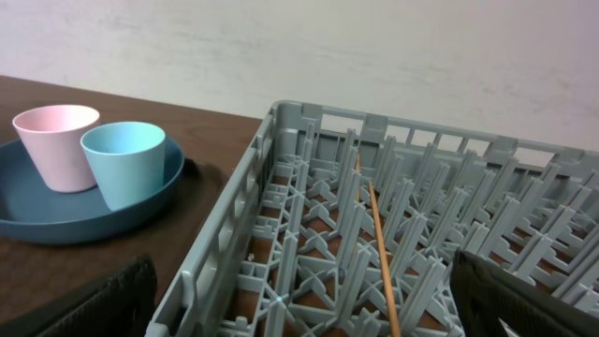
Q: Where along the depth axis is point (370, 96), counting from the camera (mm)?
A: The depth is 569 mm.
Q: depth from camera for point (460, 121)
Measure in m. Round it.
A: Around 0.57 m.
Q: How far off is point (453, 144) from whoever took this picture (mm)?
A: 592 mm.
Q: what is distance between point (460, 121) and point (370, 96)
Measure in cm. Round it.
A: 18 cm or so.
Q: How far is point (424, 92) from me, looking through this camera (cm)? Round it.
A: It's 55 cm away.
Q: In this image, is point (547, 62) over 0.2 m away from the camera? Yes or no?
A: yes
